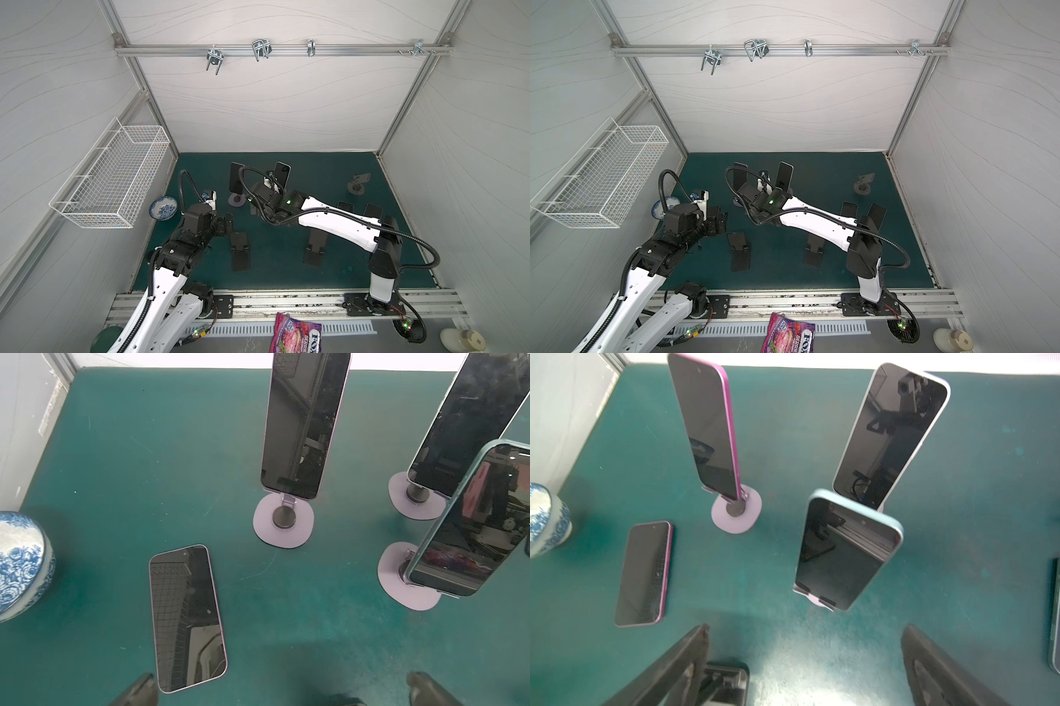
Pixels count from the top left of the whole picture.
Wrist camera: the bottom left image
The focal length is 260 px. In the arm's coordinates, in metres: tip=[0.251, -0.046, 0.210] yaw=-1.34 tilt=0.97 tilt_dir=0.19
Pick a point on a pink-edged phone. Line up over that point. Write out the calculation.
Pink-edged phone: pixel (305, 411)
Going straight down, the gripper lands at: (272, 692)
Gap right in the picture ≈ 0.023 m
Gap up in the picture ≈ 0.197 m
Picture right, in the arm's axes = (cos(yaw), sin(yaw)) = (cos(-1.34), sin(-1.34)) = (0.229, -0.973)
Picture up, in the arm's axes = (-sin(yaw), cos(yaw)) = (0.973, 0.229)
Move = gap right × picture right + gap up × picture up = 0.023 × (0.229, -0.973) + 0.197 × (0.973, 0.229) = (0.197, 0.023) m
Goal = tip + move = (0.251, -0.046) + (0.197, 0.023) = (0.448, -0.023) m
Distance to move = √(0.197² + 0.023²) = 0.198 m
Lined up before the move (within 0.02 m)? 0.198 ≥ 0.02, so no
